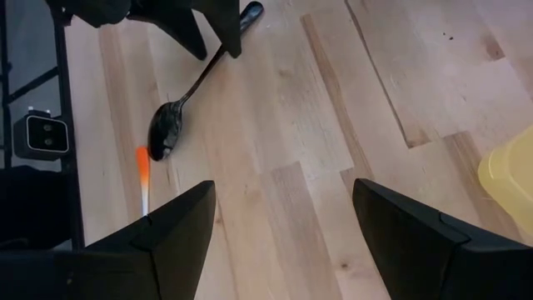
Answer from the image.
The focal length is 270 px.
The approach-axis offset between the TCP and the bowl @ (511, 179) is 3 cm.
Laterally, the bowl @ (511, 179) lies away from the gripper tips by 12 cm to the right.
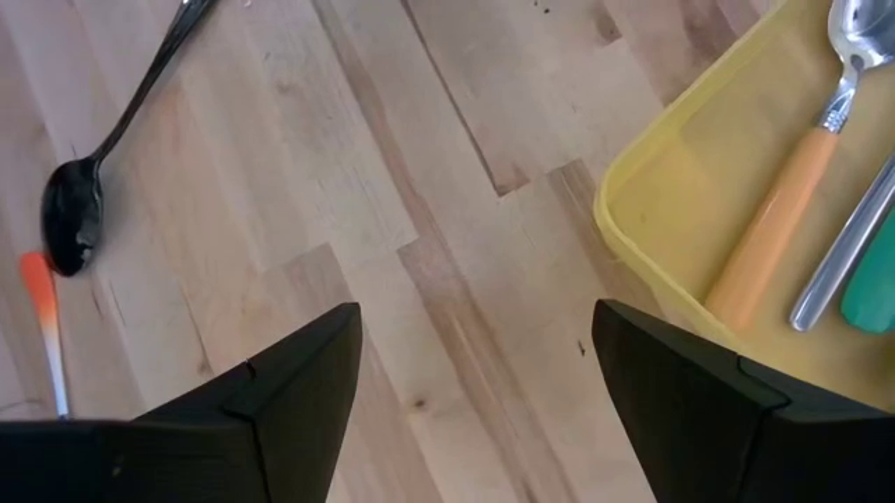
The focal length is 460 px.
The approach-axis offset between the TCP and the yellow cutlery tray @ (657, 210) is 11 cm.
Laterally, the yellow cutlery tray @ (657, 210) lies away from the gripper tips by 9 cm to the right.
